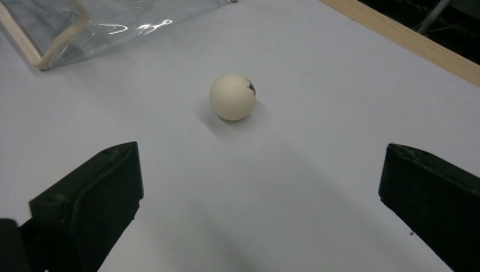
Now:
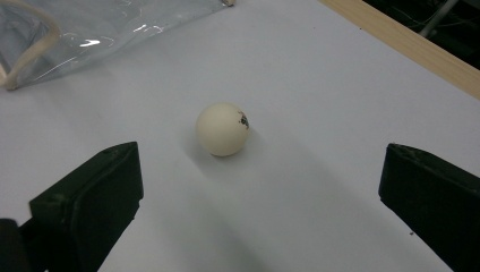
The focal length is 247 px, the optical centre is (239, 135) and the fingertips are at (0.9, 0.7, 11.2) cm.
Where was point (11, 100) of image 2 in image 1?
[44, 79]
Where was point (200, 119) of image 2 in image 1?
[214, 86]
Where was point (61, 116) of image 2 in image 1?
[89, 91]
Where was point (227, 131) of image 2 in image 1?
[237, 96]
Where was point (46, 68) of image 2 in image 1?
[74, 53]
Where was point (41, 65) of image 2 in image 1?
[69, 50]
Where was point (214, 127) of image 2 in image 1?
[226, 92]
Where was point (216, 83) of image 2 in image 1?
[224, 64]
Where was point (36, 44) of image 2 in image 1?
[68, 29]
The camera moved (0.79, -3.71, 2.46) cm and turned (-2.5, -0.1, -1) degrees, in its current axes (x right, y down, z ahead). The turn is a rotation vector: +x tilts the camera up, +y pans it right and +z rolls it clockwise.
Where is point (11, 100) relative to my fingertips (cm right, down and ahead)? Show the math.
Match in image 1: (44, 79)
Lens distortion: small
With the camera's turn undone = (44, 79) rotated by (2.5, 0.1, 1) degrees = (44, 64)
Parallax in y = 64 - 100 = -36 px
Pixels from centre = 64 - 135 = -71 px
Depth = (focal length * move down - pixels from centre * move ahead) / parallax = (247 * (-3.71) - (-71) * 2.46) / (-36) = (-916.37 - (-174.66)) / (-36) = -741.71 / (-36) = 20.6 cm
Right of the camera ~ -19.2 cm
Down from the camera ~ -3.0 cm
From the fingertips = (right, down, depth) - fingertips = (-19.2, -3.0, 20.6) - (0.9, 0.7, 11.2) = (-20.1, -3.7, 9.4) cm
Between the fingers? no
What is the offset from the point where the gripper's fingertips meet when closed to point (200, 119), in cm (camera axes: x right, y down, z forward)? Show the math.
Match in image 1: (214, 86)
Lens distortion: small
With the camera's turn undone = (214, 86) rotated by (2.5, 0.1, 1) degrees = (215, 74)
Parallax in y = 74 - 119 = -45 px
Pixels from centre = 74 - 135 = -61 px
Depth = (focal length * move down - pixels from centre * move ahead) / parallax = (247 * (-3.71) - (-61) * 2.46) / (-45) = (-916.37 - (-150.06)) / (-45) = -766.31 / (-45) = 17.0 cm
Right of the camera = (x - centre x) * depth / focal length = (200 - 239) * 17.0 / 247 = -2.7 cm
Down from the camera = (y - centre y) * depth / focal length = (119 - 135) * 17.0 / 247 = -1.1 cm
From the fingertips = (right, down, depth) - fingertips = (-2.7, -1.1, 17.0) - (0.9, 0.7, 11.2) = (-3.6, -1.8, 5.8) cm
Between the fingers? no
